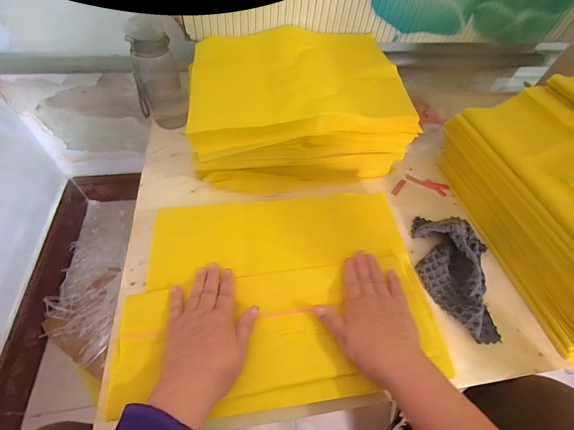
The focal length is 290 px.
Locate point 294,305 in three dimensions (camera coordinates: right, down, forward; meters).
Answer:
(0.009, 0.113, 0.356)

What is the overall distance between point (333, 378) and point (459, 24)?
0.743m

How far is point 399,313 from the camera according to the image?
334mm

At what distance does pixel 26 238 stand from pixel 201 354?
0.697m

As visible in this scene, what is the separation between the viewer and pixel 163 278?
1.233 ft

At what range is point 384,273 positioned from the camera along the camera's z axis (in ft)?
1.267

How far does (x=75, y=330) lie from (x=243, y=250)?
2.025 ft

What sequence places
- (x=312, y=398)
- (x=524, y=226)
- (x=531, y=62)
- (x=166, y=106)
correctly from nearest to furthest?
1. (x=312, y=398)
2. (x=524, y=226)
3. (x=166, y=106)
4. (x=531, y=62)

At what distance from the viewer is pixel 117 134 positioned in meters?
0.809

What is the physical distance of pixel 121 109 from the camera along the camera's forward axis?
74.7cm

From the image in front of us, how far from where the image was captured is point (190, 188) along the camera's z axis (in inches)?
20.40

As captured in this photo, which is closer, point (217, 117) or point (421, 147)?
point (217, 117)

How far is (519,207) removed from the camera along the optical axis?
0.397 m

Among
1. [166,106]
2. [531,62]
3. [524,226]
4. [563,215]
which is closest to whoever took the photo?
[563,215]

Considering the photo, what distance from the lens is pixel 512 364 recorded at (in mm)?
375

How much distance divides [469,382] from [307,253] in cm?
26.5

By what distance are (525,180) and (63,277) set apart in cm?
105.4

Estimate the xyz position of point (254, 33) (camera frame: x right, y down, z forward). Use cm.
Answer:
(-6.4, -35.3, 55.9)

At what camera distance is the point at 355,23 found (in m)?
0.587

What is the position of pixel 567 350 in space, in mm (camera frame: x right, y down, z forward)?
(372, 180, 381)

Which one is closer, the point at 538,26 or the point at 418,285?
the point at 418,285

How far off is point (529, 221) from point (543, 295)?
112 mm
